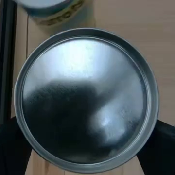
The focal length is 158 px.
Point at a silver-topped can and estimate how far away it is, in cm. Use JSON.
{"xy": [86, 98], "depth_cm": 7.7}
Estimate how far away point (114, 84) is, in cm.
7.7
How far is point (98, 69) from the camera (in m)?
0.079
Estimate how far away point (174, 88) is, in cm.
17.8
